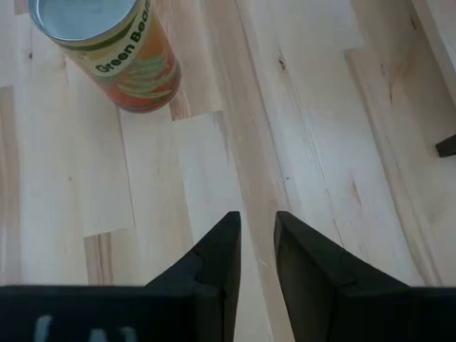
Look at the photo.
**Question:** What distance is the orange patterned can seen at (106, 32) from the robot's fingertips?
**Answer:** ~13.9 cm

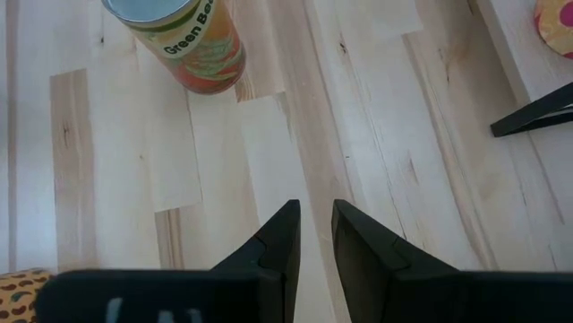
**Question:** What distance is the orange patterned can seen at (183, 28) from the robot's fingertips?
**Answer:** ~14.4 cm

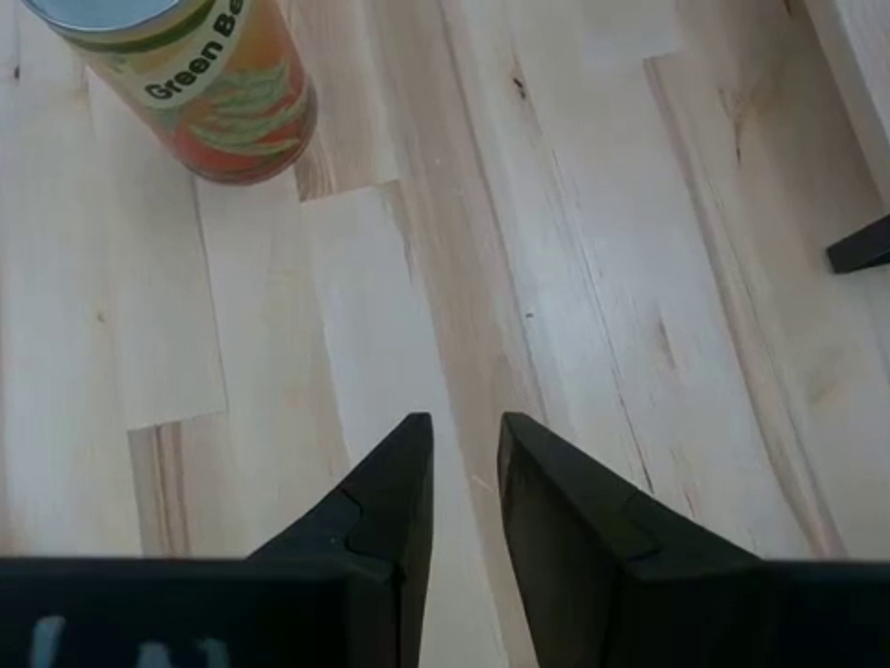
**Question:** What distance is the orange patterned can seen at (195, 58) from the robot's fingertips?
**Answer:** ~14.7 cm

